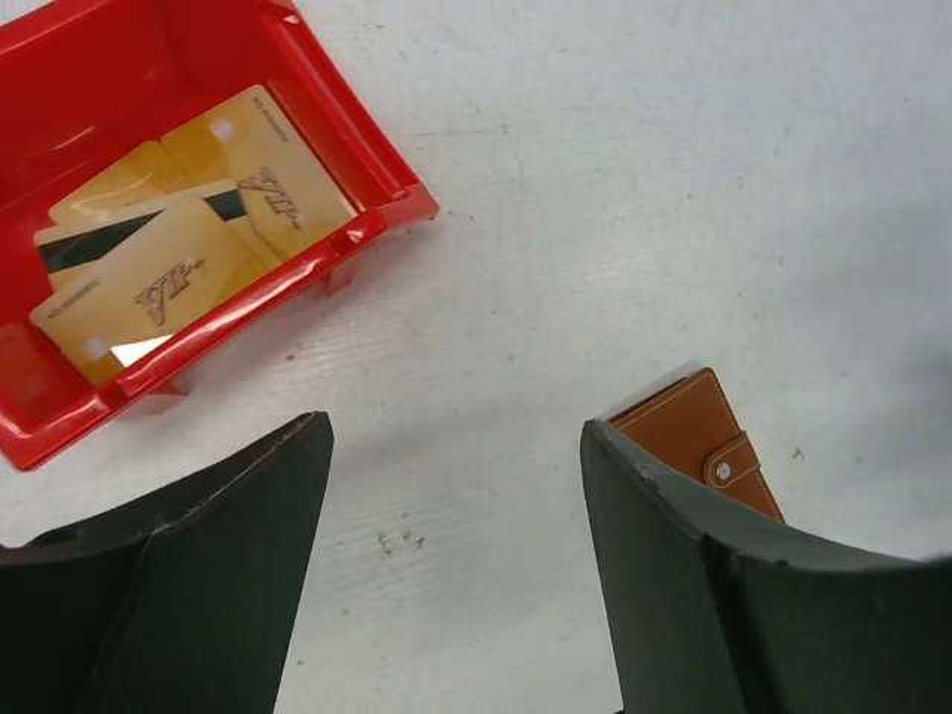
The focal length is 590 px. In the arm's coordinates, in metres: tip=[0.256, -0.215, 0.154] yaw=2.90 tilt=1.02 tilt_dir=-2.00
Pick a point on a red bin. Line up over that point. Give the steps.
Red bin: at (357, 143)
Where the gripper would land: (383, 429)
Offset right in the picture ≈ -0.020 m
Offset up in the picture ≈ 0.120 m
Picture right, in the arm's axes = (cos(yaw), sin(yaw)) = (cos(2.90), sin(2.90)) = (-0.971, 0.239)
Picture up, in the arm's axes = (-sin(yaw), cos(yaw)) = (-0.239, -0.971)
Move = offset right * picture right + offset up * picture up = -0.020 * (-0.971, 0.239) + 0.120 * (-0.239, -0.971) = (-0.009, -0.121) m
New position = tip + move = (0.256, -0.215) + (-0.009, -0.121) = (0.247, -0.336) m
Length of the move = sqrt((-0.009)^2 + (-0.121)^2) = 0.121 m
Lined up already (within 0.02 m)? 0.121 >= 0.02, so no
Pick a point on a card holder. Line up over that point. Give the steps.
Card holder: at (696, 429)
Where the gripper would land: (383, 429)
Offset right in the picture ≈ 0.163 m
Offset up in the picture ≈ 0.001 m
Picture right, in the arm's axes = (cos(yaw), sin(yaw)) = (cos(2.90), sin(2.90)) = (-0.971, 0.239)
Picture up, in the arm's axes = (-sin(yaw), cos(yaw)) = (-0.239, -0.971)
Move = offset right * picture right + offset up * picture up = 0.163 * (-0.971, 0.239) + 0.001 * (-0.239, -0.971) = (-0.159, 0.038) m
New position = tip + move = (0.256, -0.215) + (-0.159, 0.038) = (0.097, -0.177) m
Length of the move = sqrt((-0.159)^2 + 0.038^2) = 0.163 m
Lined up already (within 0.02 m)? 0.163 >= 0.02, so no
